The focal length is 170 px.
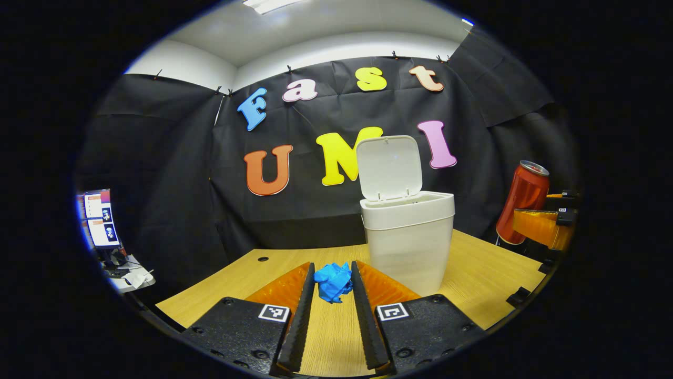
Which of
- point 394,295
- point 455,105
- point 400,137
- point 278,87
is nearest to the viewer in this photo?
point 394,295

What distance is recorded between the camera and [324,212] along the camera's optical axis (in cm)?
76.5

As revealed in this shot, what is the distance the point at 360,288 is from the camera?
0.097 meters

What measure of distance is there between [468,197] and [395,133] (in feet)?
1.784

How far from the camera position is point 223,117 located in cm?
79.4

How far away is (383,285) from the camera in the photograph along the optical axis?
0.319 ft

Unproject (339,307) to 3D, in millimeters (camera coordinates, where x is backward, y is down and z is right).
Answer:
(-310, 301, 11)

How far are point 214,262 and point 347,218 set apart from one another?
2.674 ft

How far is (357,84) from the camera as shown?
0.771 m

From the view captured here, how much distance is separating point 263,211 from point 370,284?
2.612 ft

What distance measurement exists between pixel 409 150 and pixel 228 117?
104.6 centimetres

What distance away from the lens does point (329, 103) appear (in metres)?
0.799

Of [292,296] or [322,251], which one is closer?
[292,296]

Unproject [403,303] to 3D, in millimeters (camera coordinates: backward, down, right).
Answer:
(-66, 66, 37)

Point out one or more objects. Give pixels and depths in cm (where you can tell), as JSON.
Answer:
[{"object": "garbage bin", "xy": [407, 239], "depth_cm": 25.7}, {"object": "wooden desktop", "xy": [473, 284]}, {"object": "monitor", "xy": [100, 218]}, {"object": "blue crumpled paper", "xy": [333, 282], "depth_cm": 11.9}]

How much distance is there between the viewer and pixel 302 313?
68 millimetres

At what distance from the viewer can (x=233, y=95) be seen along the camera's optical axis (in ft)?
2.663

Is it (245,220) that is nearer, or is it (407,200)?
(407,200)
